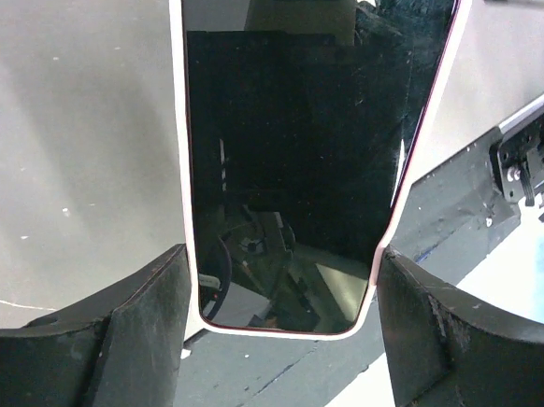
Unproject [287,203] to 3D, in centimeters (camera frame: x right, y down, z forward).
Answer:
(0.5, 0.0, 12.2)

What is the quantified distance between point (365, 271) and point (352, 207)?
0.028 metres

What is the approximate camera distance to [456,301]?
8.6 cm

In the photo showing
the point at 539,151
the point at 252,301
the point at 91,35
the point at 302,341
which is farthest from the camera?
the point at 539,151

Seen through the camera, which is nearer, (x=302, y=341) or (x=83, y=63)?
(x=83, y=63)

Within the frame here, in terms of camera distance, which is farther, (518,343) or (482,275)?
(482,275)

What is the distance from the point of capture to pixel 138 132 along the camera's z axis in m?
0.193

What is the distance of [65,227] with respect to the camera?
18.3 centimetres

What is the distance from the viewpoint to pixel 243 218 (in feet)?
0.410

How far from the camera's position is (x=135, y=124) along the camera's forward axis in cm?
19.2

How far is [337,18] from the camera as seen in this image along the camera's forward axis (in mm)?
94

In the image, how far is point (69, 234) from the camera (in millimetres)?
185

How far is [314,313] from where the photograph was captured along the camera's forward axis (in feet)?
0.473

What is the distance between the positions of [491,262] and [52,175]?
384 mm

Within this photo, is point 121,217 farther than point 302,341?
No

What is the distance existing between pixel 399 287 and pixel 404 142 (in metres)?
0.045

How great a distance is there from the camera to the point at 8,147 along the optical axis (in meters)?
0.168

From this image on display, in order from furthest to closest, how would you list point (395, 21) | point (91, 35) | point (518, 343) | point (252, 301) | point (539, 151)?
point (539, 151) → point (91, 35) → point (252, 301) → point (395, 21) → point (518, 343)

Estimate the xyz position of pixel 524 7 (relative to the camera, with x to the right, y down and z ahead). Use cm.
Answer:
(23.3, -18.1, 32.8)

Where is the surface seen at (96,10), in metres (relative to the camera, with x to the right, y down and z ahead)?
(-0.084, -0.092, 0.176)

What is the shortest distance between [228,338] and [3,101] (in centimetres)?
17.6

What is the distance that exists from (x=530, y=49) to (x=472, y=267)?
22.1 centimetres

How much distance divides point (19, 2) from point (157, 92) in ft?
0.218
